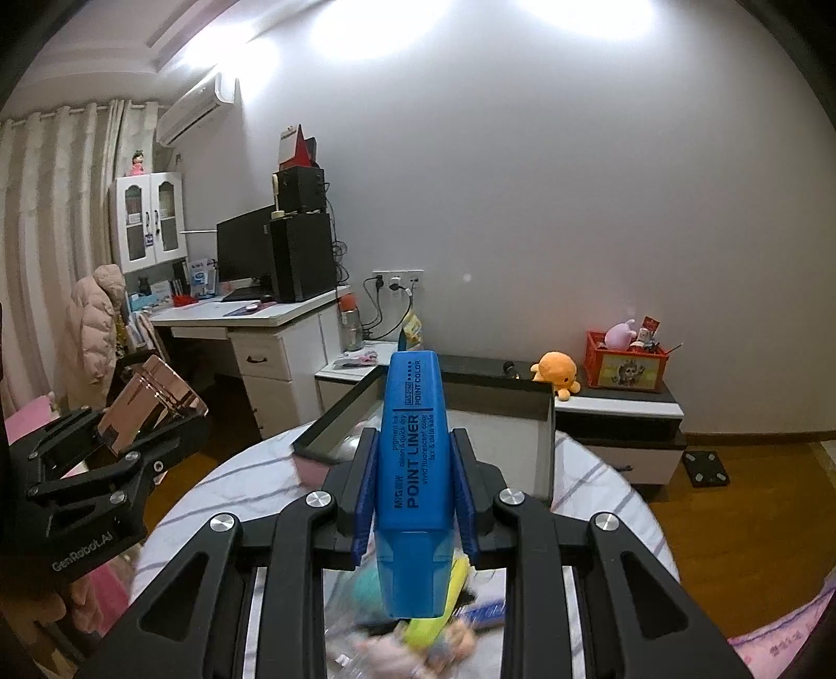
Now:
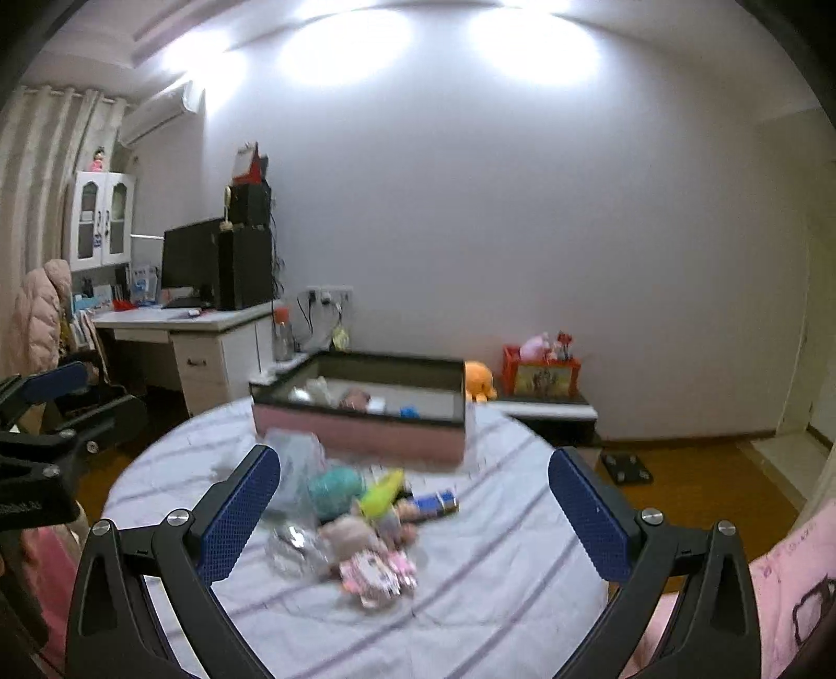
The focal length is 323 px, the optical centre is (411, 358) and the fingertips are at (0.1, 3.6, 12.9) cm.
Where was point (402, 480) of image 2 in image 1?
[464, 579]
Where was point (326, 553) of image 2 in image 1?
[363, 673]
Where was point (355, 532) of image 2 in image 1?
[396, 662]
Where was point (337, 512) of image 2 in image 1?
[381, 620]
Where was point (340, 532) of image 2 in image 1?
[379, 662]
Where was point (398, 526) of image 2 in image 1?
[450, 651]
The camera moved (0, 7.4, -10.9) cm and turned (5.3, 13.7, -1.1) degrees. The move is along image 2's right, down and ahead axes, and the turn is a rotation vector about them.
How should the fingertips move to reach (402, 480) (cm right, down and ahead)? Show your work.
In image 1: (464, 579)
Lens distortion: too large to triangulate
Estimated depth ~ 31.0 cm
Right of the camera ~ -1.0 cm
Down from the camera ~ 12.3 cm
Offset = (right, down, depth) - fingertips = (-1.0, 12.3, 31.0) - (0.1, 3.6, 12.9) = (-1.1, 8.7, 18.1) cm
Between the fingers? no
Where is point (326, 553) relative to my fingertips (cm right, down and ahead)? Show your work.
In image 1: (363, 673)
Lens distortion: too large to triangulate
Estimated depth ~ 21.7 cm
Right of the camera ~ -6.8 cm
Down from the camera ~ 15.6 cm
Offset = (right, down, depth) - fingertips = (-6.8, 15.6, 21.7) - (0.1, 3.6, 12.9) = (-6.9, 12.0, 8.8) cm
Between the fingers? no
